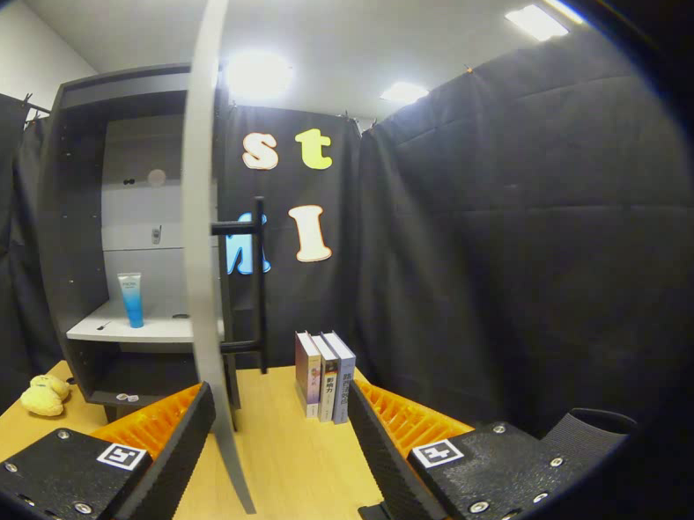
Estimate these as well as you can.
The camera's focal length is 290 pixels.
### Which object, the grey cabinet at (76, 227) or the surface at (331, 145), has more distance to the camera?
surface at (331, 145)

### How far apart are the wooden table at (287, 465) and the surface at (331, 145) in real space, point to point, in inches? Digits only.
60.4

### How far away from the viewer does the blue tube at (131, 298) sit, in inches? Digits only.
18.4

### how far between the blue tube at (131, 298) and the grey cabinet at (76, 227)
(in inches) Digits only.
9.9

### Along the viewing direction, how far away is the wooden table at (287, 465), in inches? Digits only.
18.1

